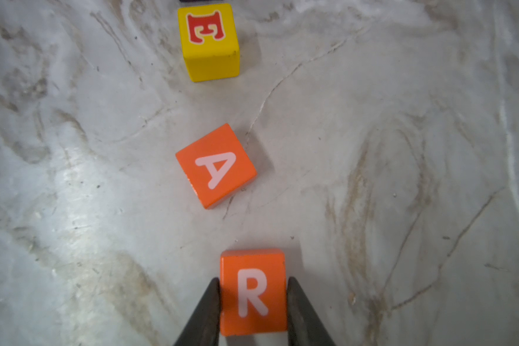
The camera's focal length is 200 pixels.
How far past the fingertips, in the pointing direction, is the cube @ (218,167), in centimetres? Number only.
2.2
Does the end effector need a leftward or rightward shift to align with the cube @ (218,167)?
left
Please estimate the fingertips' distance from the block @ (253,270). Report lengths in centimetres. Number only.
1.4
